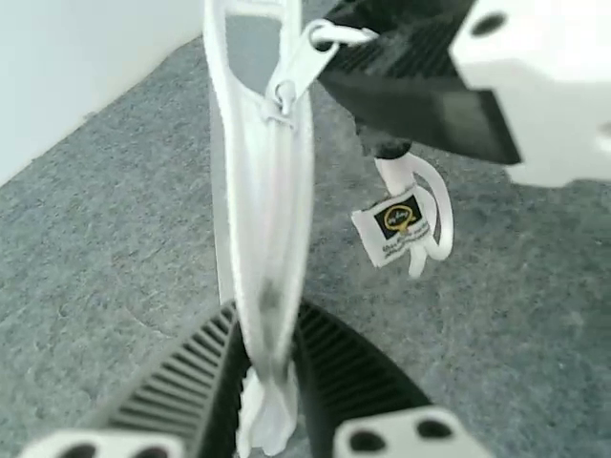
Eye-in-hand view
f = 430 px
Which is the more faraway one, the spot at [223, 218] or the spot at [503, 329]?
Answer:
The spot at [223, 218].
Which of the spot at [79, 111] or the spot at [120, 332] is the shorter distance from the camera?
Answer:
The spot at [120, 332].
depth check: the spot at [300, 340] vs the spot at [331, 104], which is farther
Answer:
The spot at [331, 104].
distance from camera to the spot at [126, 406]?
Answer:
~8.2cm.
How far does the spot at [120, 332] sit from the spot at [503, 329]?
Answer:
~24.3cm.
